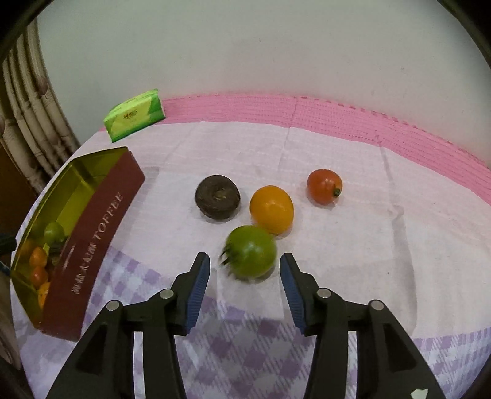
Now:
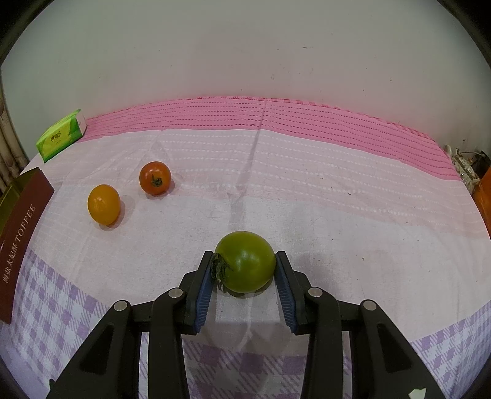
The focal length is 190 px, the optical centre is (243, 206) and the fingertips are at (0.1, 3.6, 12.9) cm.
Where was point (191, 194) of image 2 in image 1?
[356, 207]
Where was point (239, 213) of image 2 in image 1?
[400, 230]
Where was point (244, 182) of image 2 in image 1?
[396, 202]
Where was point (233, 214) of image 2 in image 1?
[395, 230]
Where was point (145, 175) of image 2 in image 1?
[322, 184]
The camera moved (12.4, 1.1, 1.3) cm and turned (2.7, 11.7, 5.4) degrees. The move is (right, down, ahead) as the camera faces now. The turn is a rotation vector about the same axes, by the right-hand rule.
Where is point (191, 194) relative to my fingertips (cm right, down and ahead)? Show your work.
In image 1: (356, 207)
Lens distortion: too large to triangulate
Depth ≈ 16.7 cm
Right of the camera ≈ -4.8 cm
Down from the camera ≈ -1.1 cm
From the fingertips = (right, down, depth) - fingertips = (-4.8, -1.1, 16.7) - (0.1, 3.6, 12.9) = (-4.9, -4.7, 3.8) cm
Between the fingers? no
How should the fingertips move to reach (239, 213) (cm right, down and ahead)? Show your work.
In image 1: (400, 230)
Lens distortion: too large to triangulate
Depth ≈ 15.1 cm
Right of the camera = (x - centre x) * depth / focal length = (239 - 243) * 15.1 / 190 = -0.3 cm
Down from the camera = (y - centre y) * depth / focal length = (213 - 206) * 15.1 / 190 = 0.6 cm
From the fingertips = (right, down, depth) - fingertips = (-0.3, 0.6, 15.1) - (0.1, 3.6, 12.9) = (-0.4, -3.0, 2.2) cm
Between the fingers? no
